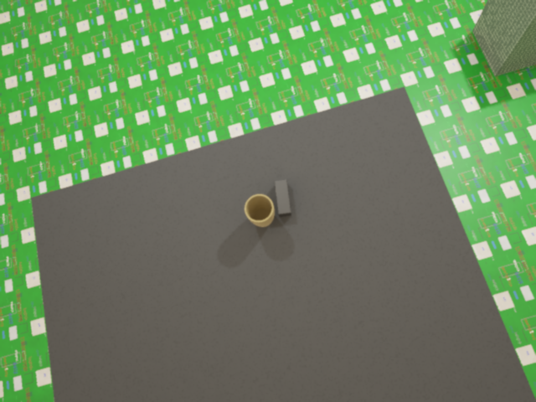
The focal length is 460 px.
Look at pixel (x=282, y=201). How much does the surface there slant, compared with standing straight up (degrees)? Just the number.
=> 90
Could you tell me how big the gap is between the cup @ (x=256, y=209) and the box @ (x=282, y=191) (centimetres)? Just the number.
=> 1
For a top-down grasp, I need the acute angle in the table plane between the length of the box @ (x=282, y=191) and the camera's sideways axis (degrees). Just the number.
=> 84
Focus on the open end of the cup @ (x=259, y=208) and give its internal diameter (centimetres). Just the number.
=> 5
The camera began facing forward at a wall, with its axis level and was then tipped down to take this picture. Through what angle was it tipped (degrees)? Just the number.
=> 72
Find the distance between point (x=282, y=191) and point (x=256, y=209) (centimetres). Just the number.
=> 7
